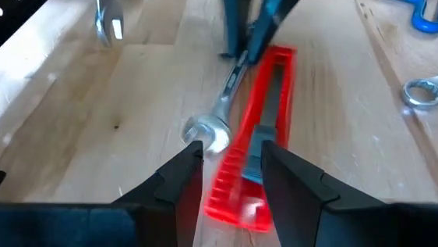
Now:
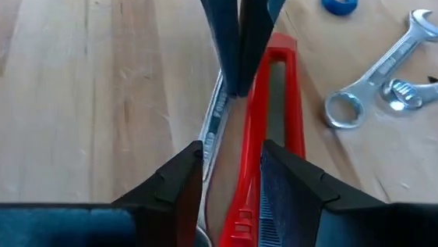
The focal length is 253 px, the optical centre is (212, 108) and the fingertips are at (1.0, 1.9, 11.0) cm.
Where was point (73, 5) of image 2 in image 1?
[215, 12]
